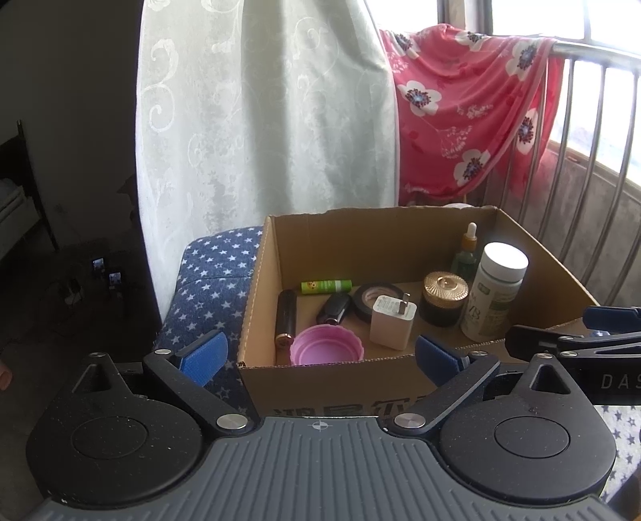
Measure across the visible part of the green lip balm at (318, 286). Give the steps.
True size ≈ 6.4 cm
Edges: (301, 288), (351, 285)
Apparent size = √((351 − 301)² + (288 − 285)²) = 50 px
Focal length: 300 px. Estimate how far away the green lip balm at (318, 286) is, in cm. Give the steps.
Distance = focal length × true size ÷ apparent size = 300 × 6.4 ÷ 50 = 38.4 cm
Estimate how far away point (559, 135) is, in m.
0.812
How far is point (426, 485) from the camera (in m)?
0.041
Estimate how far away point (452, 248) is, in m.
0.374
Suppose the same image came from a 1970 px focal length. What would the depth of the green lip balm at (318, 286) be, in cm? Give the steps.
Distance = focal length × true size ÷ apparent size = 1970 × 6.4 ÷ 50 = 252.2 cm
